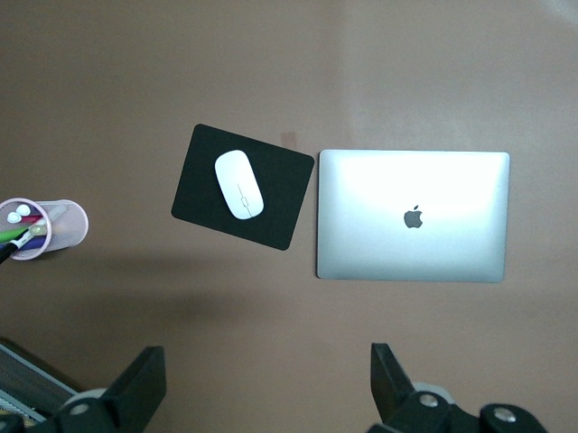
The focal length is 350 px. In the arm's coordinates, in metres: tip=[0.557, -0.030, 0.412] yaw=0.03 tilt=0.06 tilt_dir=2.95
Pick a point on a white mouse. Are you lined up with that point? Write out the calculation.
White mouse: pixel (236, 176)
Spot straight below the gripper: (299, 238)
Gap right in the image ~ -0.099 m
Gap up in the image ~ 0.103 m
Image right, in the arm's axes = (cos(yaw), sin(yaw)) = (cos(0.03), sin(0.03)) = (1.000, 0.030)
Image up, in the arm's axes = (-sin(yaw), cos(yaw)) = (-0.030, 1.000)
Move = gap right * image right + gap up * image up = -0.099 * (1.000, 0.030) + 0.103 * (-0.030, 1.000) = (-0.102, 0.100) m
Goal = tip + move = (0.557, -0.030) + (-0.102, 0.100) = (0.455, 0.070) m
Length of the move = sqrt((-0.102)**2 + 0.100**2) = 0.143 m
Lined up (within 0.02 m)? 0.143 >= 0.02, so no
